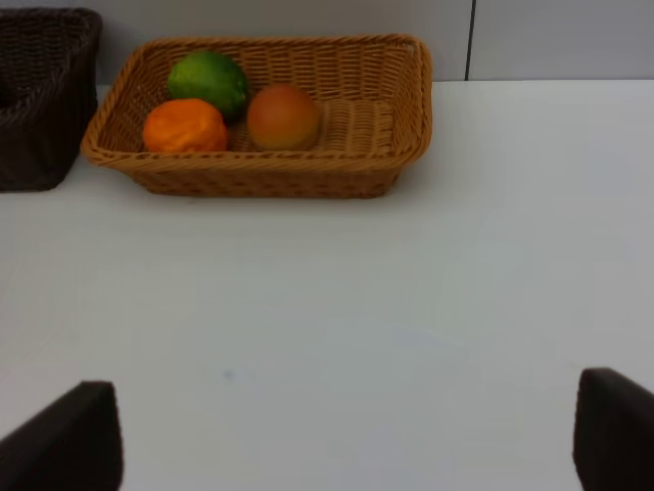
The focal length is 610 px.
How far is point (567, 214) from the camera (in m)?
0.52
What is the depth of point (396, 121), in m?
0.60
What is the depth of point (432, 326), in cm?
45.1
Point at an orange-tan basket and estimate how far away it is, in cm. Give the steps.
Pixel: (257, 174)
Opposite edges: (94, 116), (432, 116)
Apparent size = 432 - 94 = 338 px
Actual size ≈ 29.3 cm
Depth = focal length * actual size / apparent size = 610 * 29.3 / 338 = 52.9 cm
